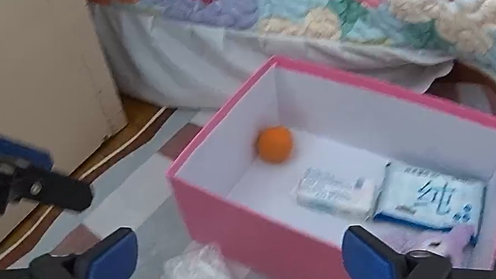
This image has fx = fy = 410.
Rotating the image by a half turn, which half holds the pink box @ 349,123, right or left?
Left
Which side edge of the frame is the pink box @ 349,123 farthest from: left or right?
Left
